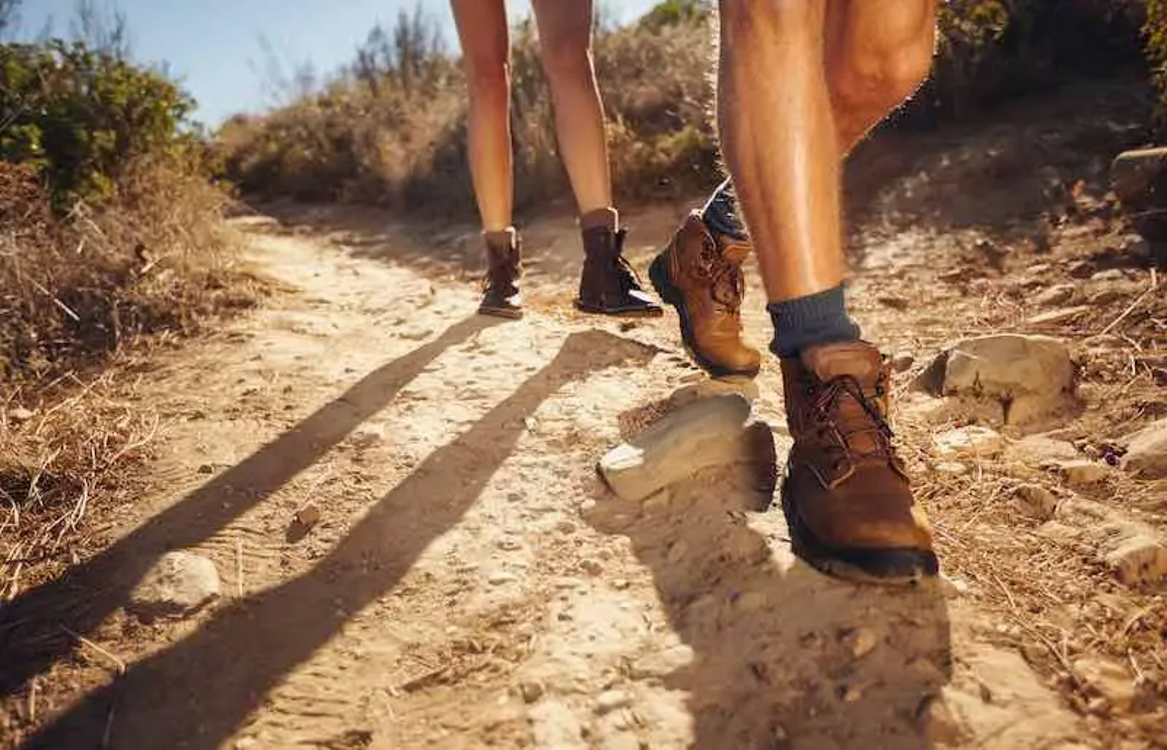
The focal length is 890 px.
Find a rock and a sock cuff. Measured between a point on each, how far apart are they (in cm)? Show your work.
Rock: at (1007, 378), depth: about 100.9 cm
Sock cuff: at (811, 321), depth: about 76.5 cm
Gap in the image plane: about 28.8 cm
Depth gap = 100.9 - 76.5 = 24.4 cm
Distance = sqrt(gap in the image plane^2 + depth gap^2) = sqrt(28.8^2 + 24.4^2) = 37.7 cm
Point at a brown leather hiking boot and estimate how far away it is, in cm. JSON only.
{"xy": [849, 470], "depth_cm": 73.0}
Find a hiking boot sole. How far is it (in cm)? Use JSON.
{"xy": [858, 559], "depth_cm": 68.8}
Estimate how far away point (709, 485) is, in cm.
85.4
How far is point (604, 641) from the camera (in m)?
0.682
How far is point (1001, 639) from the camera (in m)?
0.639
